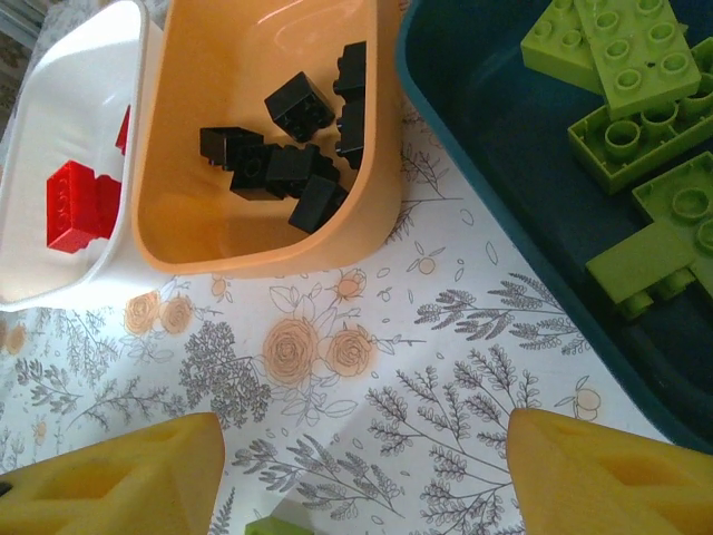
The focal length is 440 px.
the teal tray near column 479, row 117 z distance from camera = 0.241 metres
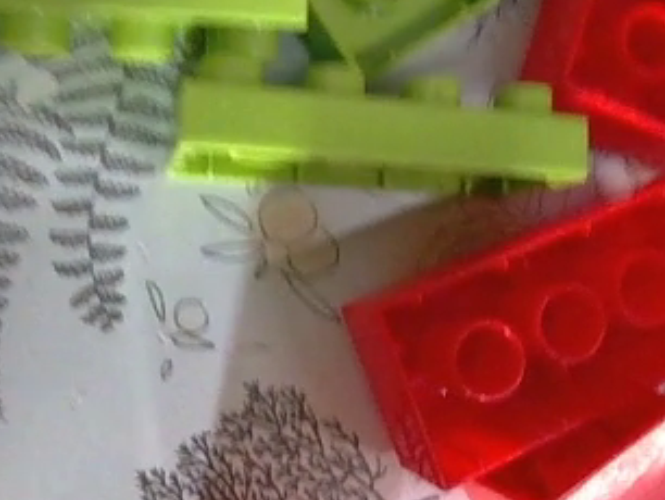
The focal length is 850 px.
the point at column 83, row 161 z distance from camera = 0.144 metres
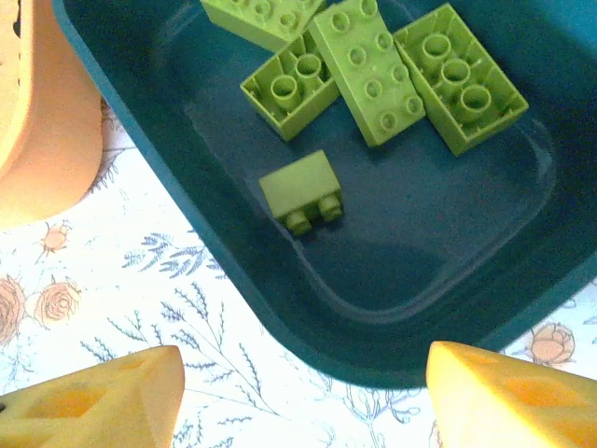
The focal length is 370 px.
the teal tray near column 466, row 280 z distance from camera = 0.165 metres
